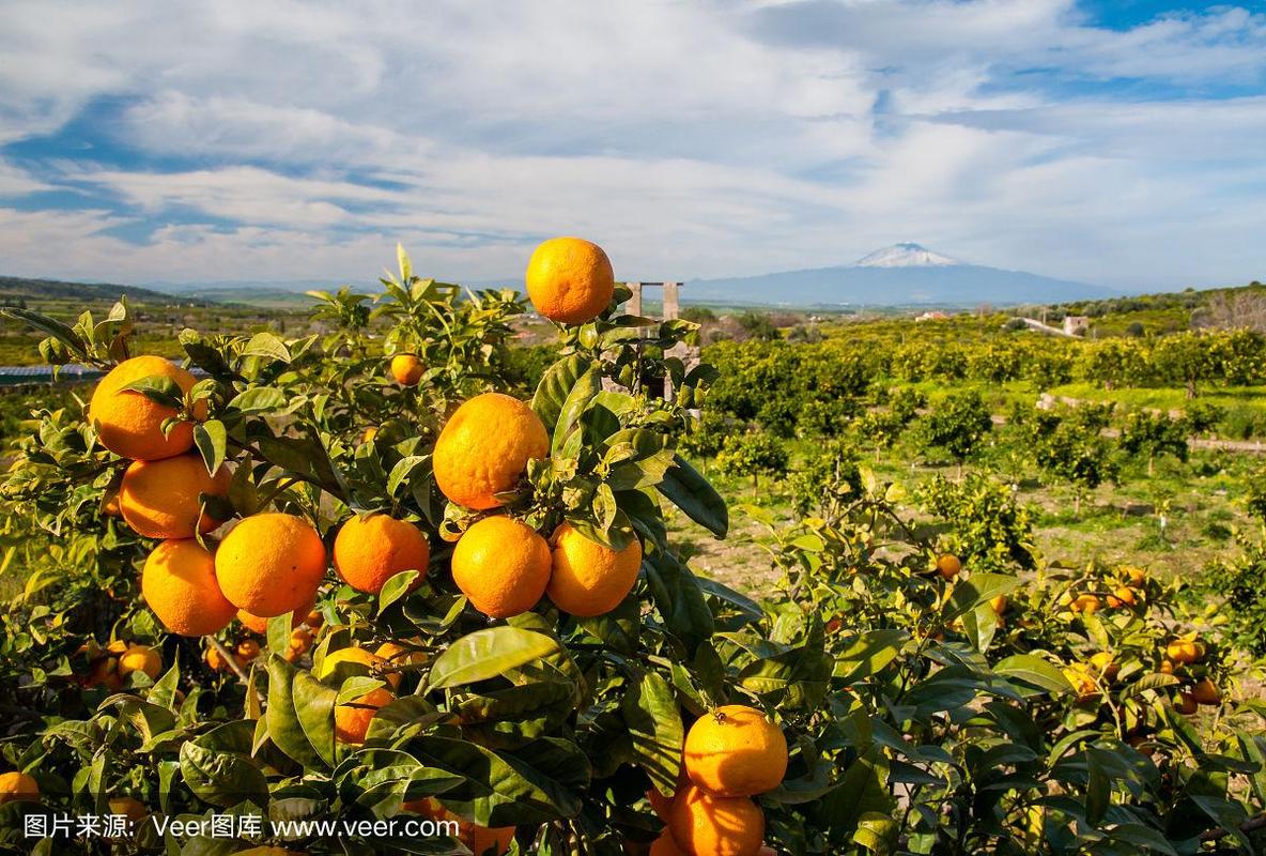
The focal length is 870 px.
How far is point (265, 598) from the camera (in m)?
0.600
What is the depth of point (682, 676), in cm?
61.4
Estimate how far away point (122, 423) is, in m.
0.599
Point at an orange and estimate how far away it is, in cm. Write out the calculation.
Location: (487, 449)
Endpoints: (445, 495), (527, 406)
Span in the image = √((527 − 445)² + (495 − 406)²) = 121 px
Physical span ≈ 8.3 cm
Distance = focal length × physical span / span in the image = 870 × 8.3 / 121 = 59.7 cm
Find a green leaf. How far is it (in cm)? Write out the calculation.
Location: (488, 655)
Endpoints: (429, 674), (552, 639)
Span in the image = √((552 − 429)² + (674 − 639)²) = 128 px
Physical span ≈ 8.4 cm
Distance = focal length × physical span / span in the image = 870 × 8.4 / 128 = 57.1 cm
